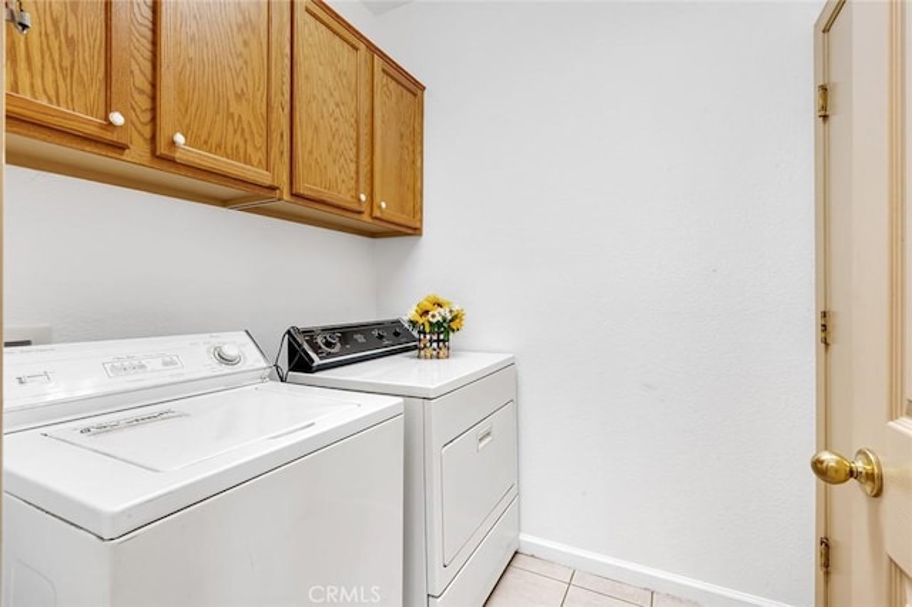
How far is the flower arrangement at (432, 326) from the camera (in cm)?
188.4
